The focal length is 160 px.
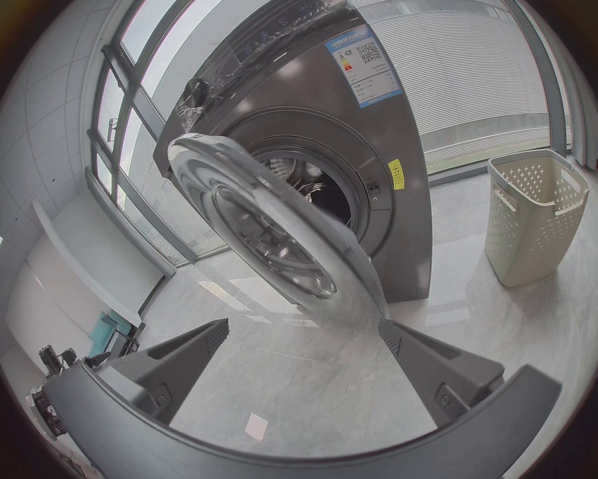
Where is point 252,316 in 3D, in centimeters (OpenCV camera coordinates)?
(-27.5, 44.1, 85.6)

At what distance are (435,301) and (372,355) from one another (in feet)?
0.935

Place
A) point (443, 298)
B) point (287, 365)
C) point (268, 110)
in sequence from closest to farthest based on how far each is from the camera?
point (268, 110) → point (443, 298) → point (287, 365)

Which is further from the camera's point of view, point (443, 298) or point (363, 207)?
point (443, 298)

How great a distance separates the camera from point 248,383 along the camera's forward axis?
54.5cm

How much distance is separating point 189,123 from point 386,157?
1.261 feet

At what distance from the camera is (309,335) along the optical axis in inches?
23.93

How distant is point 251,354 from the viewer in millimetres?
661

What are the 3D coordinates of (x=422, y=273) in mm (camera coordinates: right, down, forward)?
(333, 92, 373)

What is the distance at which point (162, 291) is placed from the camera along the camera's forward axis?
7.857ft

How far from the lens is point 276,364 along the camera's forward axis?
0.569 metres

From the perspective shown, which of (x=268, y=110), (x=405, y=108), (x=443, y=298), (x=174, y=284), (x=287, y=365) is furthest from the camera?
(x=174, y=284)

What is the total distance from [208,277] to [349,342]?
5.316ft

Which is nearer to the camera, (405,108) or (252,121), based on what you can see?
(405,108)

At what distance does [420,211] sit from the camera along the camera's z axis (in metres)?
0.264

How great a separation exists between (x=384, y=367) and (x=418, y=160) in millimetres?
557

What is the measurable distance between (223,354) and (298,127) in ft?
3.467

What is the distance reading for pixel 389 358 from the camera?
39.5cm

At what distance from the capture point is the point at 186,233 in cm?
198.9

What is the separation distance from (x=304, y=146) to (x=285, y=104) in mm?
78

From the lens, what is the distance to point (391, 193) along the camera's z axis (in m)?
0.263

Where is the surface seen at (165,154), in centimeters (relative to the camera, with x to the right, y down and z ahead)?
(-35.4, -22.4, 31.7)

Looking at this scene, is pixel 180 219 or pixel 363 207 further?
pixel 180 219
